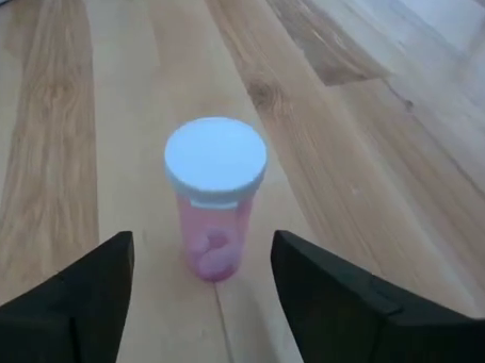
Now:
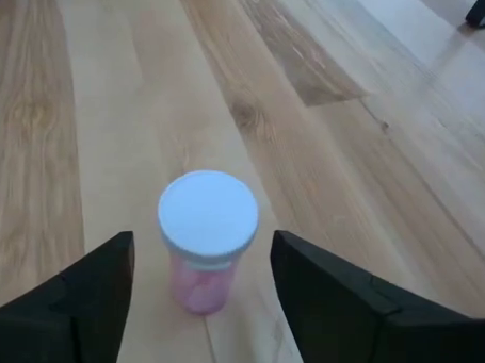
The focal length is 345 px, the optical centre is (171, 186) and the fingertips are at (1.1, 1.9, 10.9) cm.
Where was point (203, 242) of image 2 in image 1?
[211, 181]
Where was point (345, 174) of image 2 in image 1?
[366, 149]
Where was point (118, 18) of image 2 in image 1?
[140, 7]
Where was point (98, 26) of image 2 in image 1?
[120, 15]
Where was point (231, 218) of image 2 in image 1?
[239, 160]
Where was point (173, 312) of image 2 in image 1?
[183, 277]
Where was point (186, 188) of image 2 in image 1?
[194, 135]
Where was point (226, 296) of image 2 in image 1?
[237, 262]
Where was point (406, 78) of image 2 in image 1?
[434, 58]
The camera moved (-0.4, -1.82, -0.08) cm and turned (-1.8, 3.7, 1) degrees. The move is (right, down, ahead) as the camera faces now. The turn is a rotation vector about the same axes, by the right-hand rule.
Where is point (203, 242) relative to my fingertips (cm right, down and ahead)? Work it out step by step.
Same point in image 1: (211, 181)
Lens distortion: small
With the camera's turn undone = (211, 181) rotated by (1.8, -3.7, -1) degrees = (188, 170)
Shift in y = 170 - 242 = -72 px
Pixels from centre = 170 - 186 = -16 px
Depth = (focal length * move down - pixels from centre * move ahead) / shift = (345 * (-1.82) - (-16) * (-0.08)) / (-72) = (-627.9 - 1.28) / (-72) = -629.18 / (-72) = 8.7 cm
Right of the camera = (x - centre x) * depth / focal length = (203 - 171) * 8.7 / 345 = 0.8 cm
Down from the camera = (y - centre y) * depth / focal length = (242 - 186) * 8.7 / 345 = 1.4 cm
Offset = (right, down, depth) - fingertips = (0.8, 1.4, 8.7) - (1.1, 1.9, 10.9) = (-0.3, -0.5, -2.2) cm
Would the fingertips close on that exact spot? maybe
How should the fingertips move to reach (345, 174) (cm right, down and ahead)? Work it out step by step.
Same point in image 1: (366, 149)
Lens distortion: small
With the camera's turn undone = (366, 149) rotated by (1.8, -3.7, -1) degrees = (338, 136)
Shift in y = 136 - 174 = -38 px
Pixels from centre = 136 - 186 = -50 px
Depth = (focal length * move down - pixels from centre * move ahead) / shift = (345 * (-1.82) - (-50) * (-0.08)) / (-38) = (-627.9 - 4) / (-38) = -631.9 / (-38) = 16.6 cm
Right of the camera = (x - centre x) * depth / focal length = (345 - 171) * 16.6 / 345 = 8.4 cm
Down from the camera = (y - centre y) * depth / focal length = (174 - 186) * 16.6 / 345 = -0.6 cm
Offset = (right, down, depth) - fingertips = (8.4, -0.6, 16.6) - (1.1, 1.9, 10.9) = (7.3, -2.5, 5.7) cm
Would the fingertips close on that exact spot? no
